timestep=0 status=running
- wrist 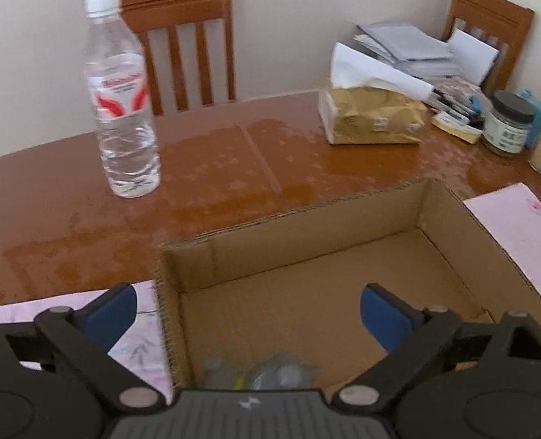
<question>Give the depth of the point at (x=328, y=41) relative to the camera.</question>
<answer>Close to 1195 millimetres.</answer>
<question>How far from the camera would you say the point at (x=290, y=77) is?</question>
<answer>About 1245 millimetres.</answer>
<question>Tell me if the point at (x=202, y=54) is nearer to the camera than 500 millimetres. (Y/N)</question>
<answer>N</answer>
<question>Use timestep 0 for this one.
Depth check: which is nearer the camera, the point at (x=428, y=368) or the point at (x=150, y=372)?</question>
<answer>The point at (x=428, y=368).</answer>
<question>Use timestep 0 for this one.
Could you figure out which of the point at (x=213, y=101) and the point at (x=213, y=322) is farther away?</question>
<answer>The point at (x=213, y=101) is further away.</answer>
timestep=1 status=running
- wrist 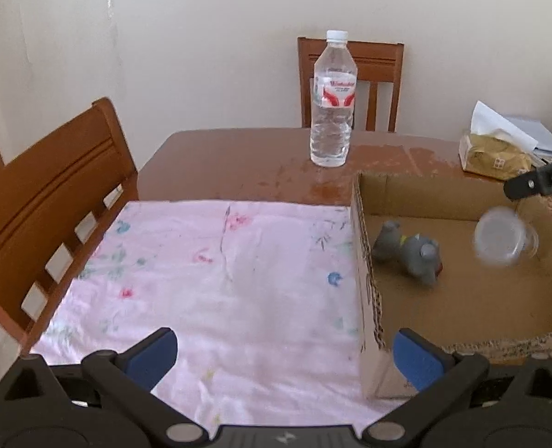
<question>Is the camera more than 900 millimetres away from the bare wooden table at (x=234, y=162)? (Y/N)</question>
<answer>N</answer>
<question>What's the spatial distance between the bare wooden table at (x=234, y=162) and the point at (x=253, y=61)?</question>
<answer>About 794 millimetres, straight-line.</answer>
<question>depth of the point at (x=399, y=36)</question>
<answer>It's 1072 millimetres away.</answer>
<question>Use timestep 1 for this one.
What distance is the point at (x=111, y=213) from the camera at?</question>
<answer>About 463 millimetres from the camera.</answer>
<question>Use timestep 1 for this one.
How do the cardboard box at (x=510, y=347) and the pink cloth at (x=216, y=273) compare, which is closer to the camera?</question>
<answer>Closer: the cardboard box</answer>
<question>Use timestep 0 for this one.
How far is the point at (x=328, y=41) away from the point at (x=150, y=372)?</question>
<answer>1232 millimetres or so.</answer>
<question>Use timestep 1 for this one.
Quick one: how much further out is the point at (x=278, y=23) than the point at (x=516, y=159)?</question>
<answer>602 millimetres.</answer>
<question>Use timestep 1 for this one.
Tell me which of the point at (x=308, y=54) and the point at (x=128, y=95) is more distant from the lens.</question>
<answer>The point at (x=128, y=95) is the farther one.</answer>
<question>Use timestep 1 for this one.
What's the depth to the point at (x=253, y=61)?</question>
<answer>The depth is 1181 millimetres.</answer>
